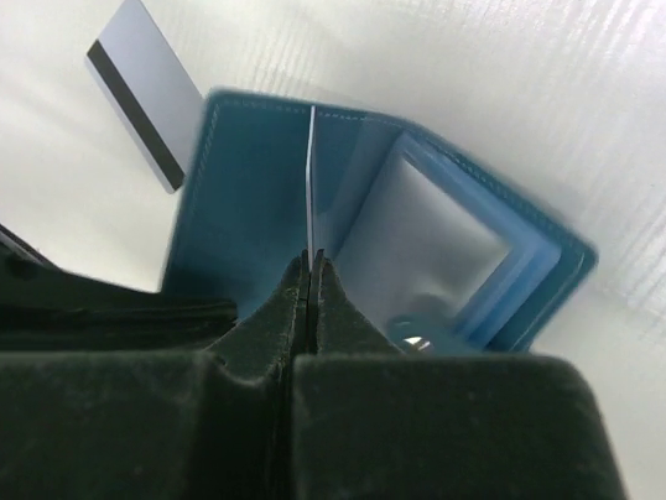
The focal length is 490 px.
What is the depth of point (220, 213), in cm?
16.5
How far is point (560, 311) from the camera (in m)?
0.179
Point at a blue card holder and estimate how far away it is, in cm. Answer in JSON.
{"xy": [431, 243], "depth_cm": 18.9}
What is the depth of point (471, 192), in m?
0.176
